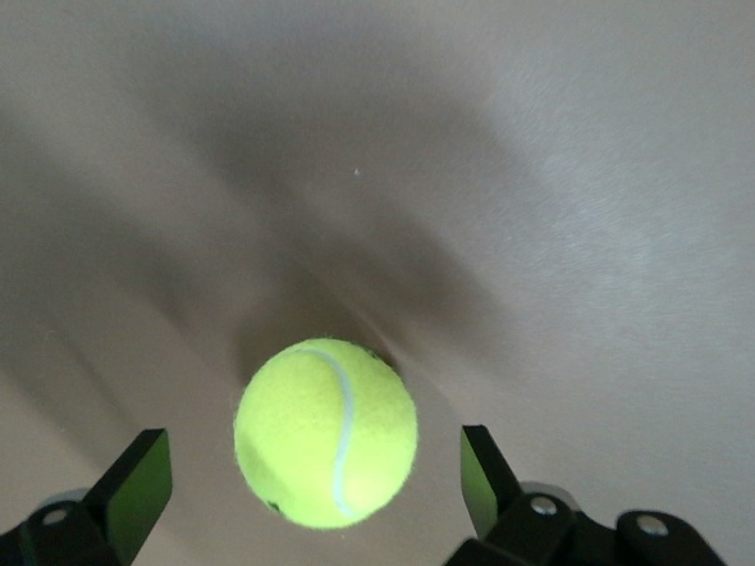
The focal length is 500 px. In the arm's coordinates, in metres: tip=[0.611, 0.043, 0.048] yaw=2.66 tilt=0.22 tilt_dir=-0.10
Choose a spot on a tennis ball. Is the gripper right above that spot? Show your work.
Tennis ball: pixel (326, 415)
Where the gripper would land: (316, 441)
Offset right in the image ≈ 0.004 m
Offset up in the image ≈ 0.011 m
Image right, in the arm's axes = (cos(yaw), sin(yaw)) = (cos(2.66), sin(2.66)) = (-0.886, 0.463)
Image up, in the arm's axes = (-sin(yaw), cos(yaw)) = (-0.463, -0.886)
Move = offset right × image right + offset up × image up = 0.004 × (-0.886, 0.463) + 0.011 × (-0.463, -0.886) = (-0.009, -0.008) m
Target = tip + move = (0.611, 0.043) + (-0.009, -0.008) = (0.602, 0.035) m
Distance to move = √((-0.009)² + (-0.008)²) = 0.012 m
Lined up (within 0.02 m)? 0.012 < 0.02, so yes
